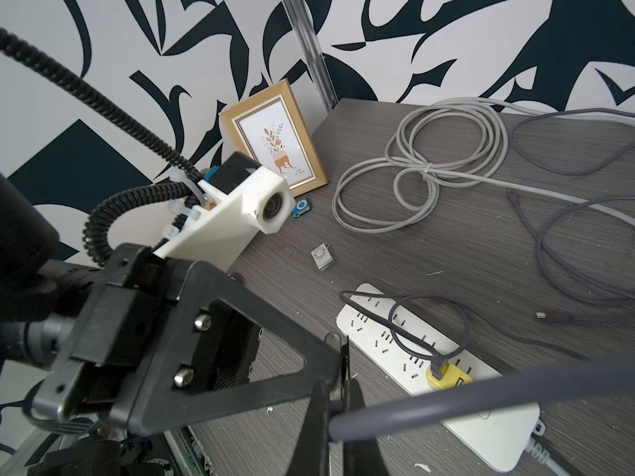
Judging by the camera image, is 'the gripper is not to the left of the yellow charger cube @ (452,371)' false or true? Answer: false
To back away from the yellow charger cube @ (452,371), should the gripper move toward the left or right side of the image? Answer: left
